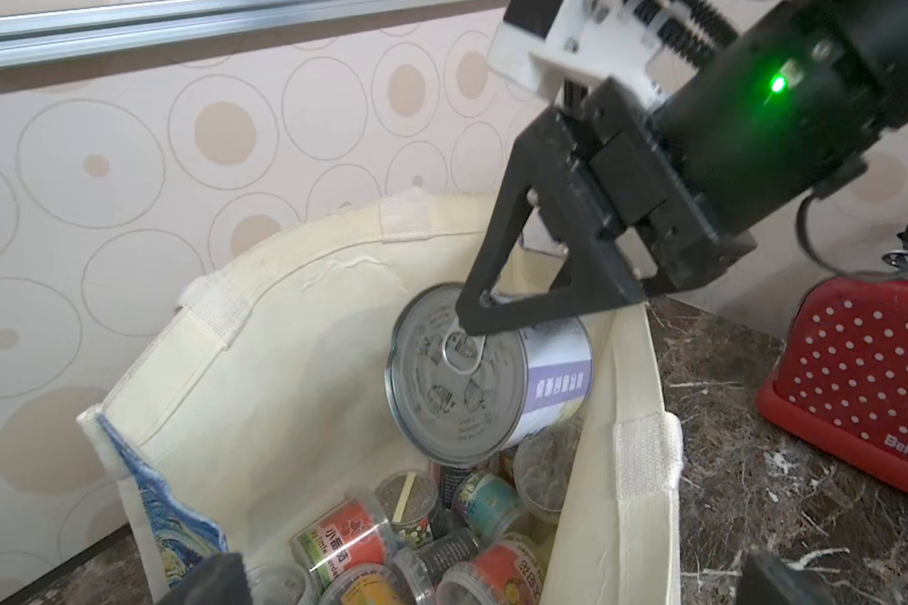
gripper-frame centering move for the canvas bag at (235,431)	150 mm to the left, then 114 mm down
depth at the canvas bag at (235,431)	296 mm
